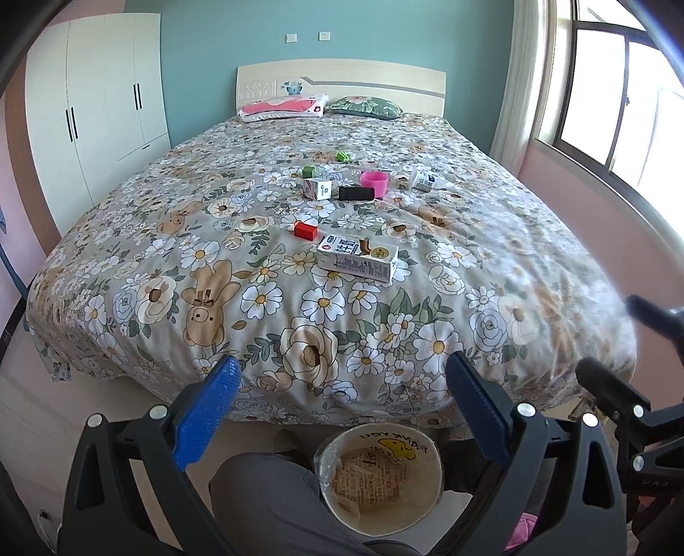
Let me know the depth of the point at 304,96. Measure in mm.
1648 millimeters
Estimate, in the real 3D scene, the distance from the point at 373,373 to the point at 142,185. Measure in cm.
105.6 centimeters
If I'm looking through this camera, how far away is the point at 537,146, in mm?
1352 millimeters
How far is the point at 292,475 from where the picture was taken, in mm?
327 millimeters
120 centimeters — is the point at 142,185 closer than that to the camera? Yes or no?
yes
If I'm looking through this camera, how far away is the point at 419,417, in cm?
45.5 centimeters
